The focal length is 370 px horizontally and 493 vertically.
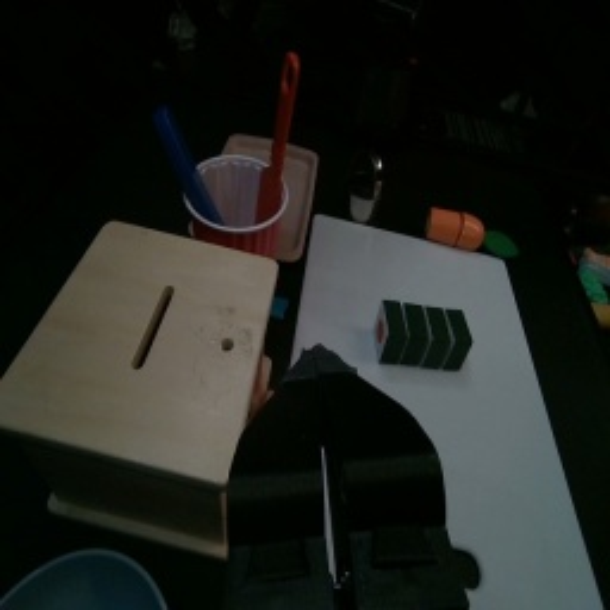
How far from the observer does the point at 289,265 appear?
43.7 cm

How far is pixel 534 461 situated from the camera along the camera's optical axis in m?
0.330

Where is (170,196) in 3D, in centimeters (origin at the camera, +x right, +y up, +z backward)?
(-18.3, 11.1, -49.3)

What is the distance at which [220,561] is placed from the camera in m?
0.259

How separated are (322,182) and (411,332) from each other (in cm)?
27.0

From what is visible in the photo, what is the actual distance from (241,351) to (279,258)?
212 mm

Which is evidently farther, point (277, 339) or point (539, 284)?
point (539, 284)

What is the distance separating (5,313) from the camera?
0.360 meters

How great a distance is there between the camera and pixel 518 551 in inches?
11.19

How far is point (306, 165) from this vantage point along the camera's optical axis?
56.3cm

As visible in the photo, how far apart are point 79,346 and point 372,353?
10.14 inches

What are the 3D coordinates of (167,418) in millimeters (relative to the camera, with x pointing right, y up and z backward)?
(-75, -45, -198)

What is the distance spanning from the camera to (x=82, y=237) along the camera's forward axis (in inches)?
17.02

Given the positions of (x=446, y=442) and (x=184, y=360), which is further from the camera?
(x=446, y=442)

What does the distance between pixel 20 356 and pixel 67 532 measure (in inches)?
4.37

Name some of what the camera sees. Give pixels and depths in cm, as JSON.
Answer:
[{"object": "white cutting board", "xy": [453, 442], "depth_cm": 33.1}, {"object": "wooden box", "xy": [144, 358], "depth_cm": 23.6}, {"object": "dark green sushi roll", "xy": [432, 334], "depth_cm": 34.5}]

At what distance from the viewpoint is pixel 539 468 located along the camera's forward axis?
326 millimetres

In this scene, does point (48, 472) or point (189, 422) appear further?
point (48, 472)
